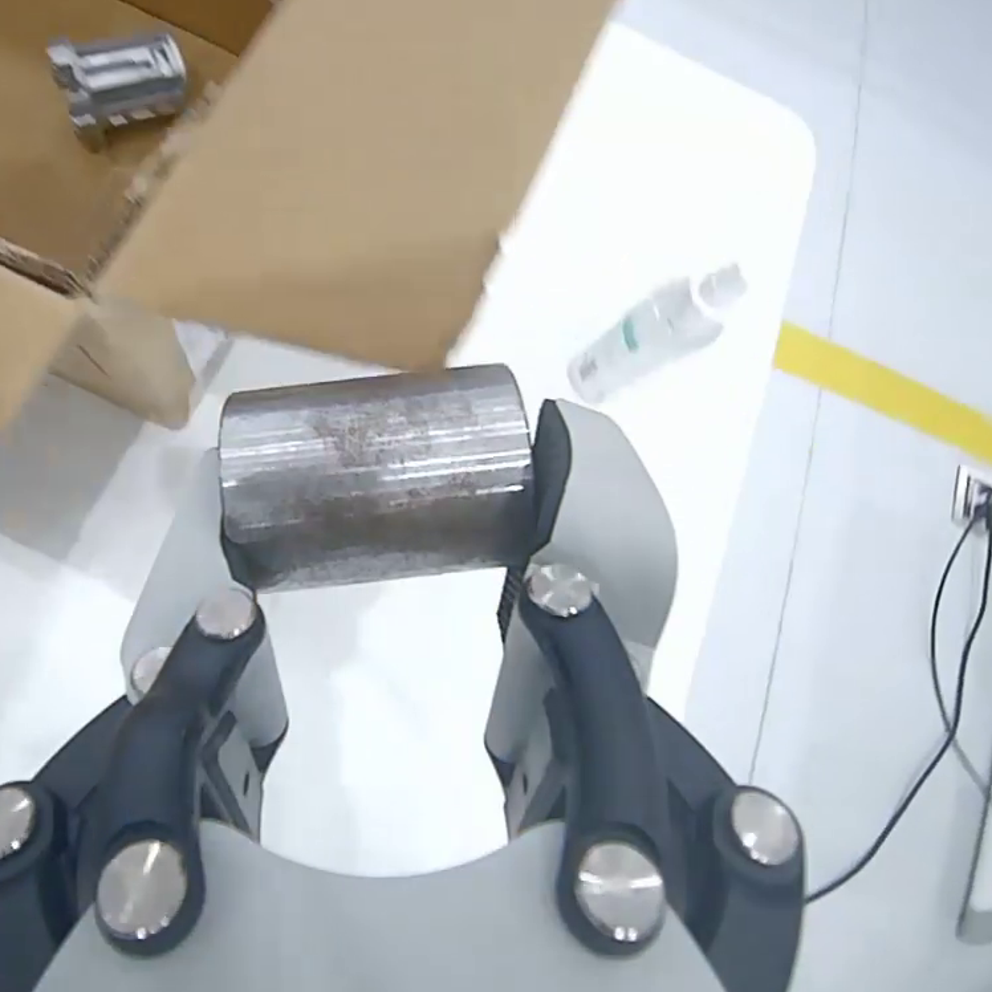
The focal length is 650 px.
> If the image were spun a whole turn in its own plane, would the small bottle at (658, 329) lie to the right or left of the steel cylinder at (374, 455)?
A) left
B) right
B)
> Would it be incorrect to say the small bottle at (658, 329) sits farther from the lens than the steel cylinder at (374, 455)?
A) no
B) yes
A)
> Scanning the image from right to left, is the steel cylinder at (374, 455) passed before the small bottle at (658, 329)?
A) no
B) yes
A)
